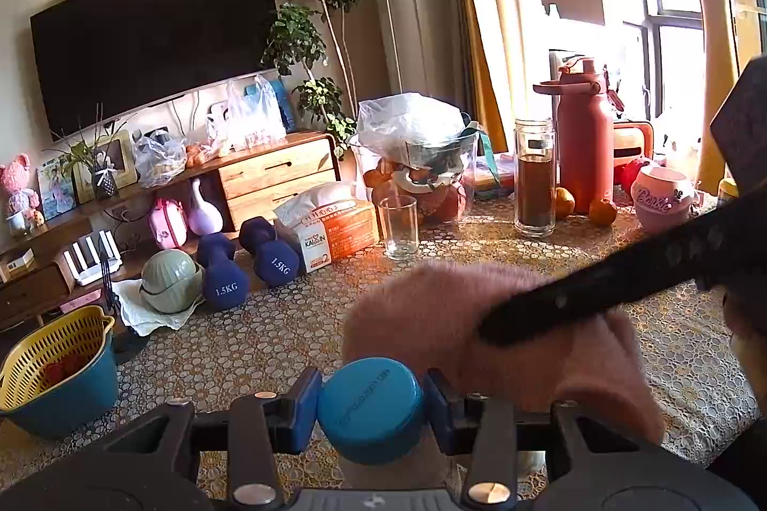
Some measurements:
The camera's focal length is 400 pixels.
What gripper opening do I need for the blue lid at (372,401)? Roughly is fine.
Probably around 3 cm.
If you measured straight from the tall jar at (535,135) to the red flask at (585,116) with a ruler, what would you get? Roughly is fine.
It's about 14 cm.
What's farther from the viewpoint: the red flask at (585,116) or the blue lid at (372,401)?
I'd go with the red flask.
